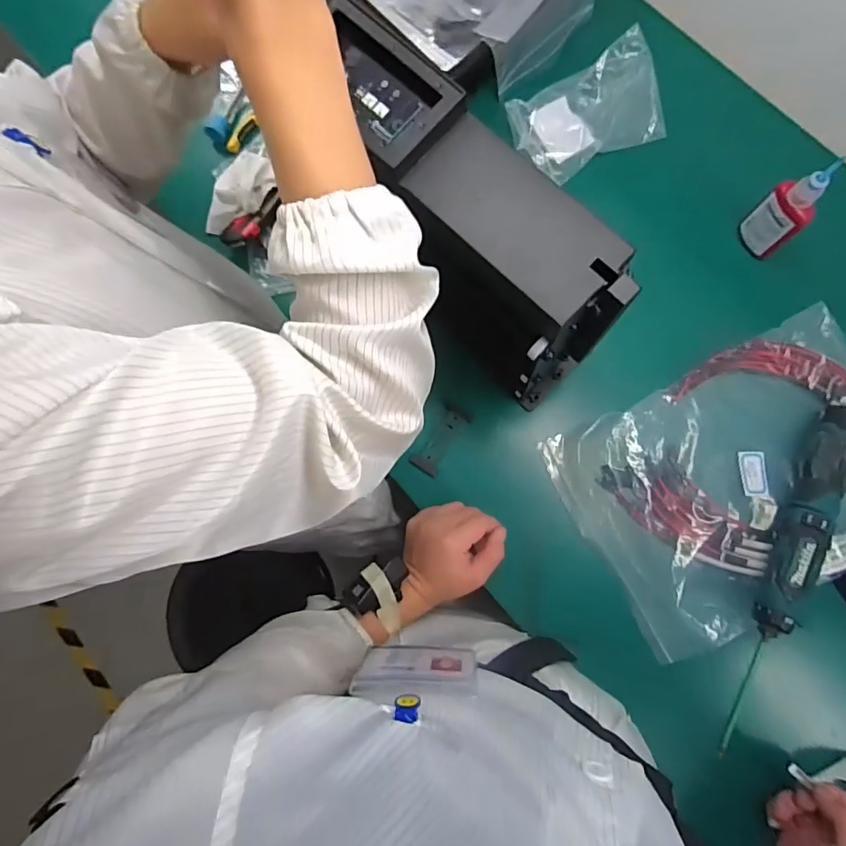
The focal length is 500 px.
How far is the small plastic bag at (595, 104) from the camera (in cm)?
63.9
